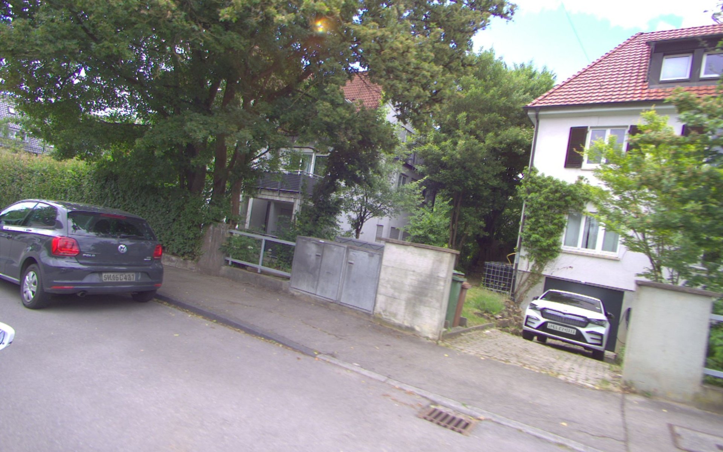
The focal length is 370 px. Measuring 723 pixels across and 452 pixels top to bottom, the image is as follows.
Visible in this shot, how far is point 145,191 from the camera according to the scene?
9.89 m

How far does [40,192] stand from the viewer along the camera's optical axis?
42.1ft

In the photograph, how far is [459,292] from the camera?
23.1 feet

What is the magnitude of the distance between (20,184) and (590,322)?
62.3 feet

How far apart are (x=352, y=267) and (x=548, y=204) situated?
10.3 metres

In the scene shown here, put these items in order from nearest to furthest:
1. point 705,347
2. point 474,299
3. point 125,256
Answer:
point 705,347
point 125,256
point 474,299

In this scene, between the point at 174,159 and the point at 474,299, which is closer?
the point at 174,159

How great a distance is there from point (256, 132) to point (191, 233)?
126 inches

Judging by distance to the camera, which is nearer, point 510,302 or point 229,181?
point 229,181

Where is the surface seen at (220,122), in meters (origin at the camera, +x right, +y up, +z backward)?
(-2.80, 2.15, -7.30)

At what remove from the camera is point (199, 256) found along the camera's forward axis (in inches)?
359

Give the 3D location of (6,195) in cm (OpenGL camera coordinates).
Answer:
(-1378, 150, -1434)

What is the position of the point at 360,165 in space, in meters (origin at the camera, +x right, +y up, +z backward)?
(-0.06, 1.74, -9.54)

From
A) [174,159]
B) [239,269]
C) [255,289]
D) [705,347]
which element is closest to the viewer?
[705,347]

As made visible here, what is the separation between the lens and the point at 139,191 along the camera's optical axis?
10149 mm

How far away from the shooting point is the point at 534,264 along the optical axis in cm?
1437

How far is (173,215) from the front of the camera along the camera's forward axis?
931cm

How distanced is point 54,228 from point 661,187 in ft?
28.3

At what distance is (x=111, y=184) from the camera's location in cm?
1087

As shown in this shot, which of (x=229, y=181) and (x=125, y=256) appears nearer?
(x=125, y=256)

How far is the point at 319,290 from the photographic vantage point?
286 inches

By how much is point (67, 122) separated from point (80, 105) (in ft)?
1.89

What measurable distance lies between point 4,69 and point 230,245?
577 cm
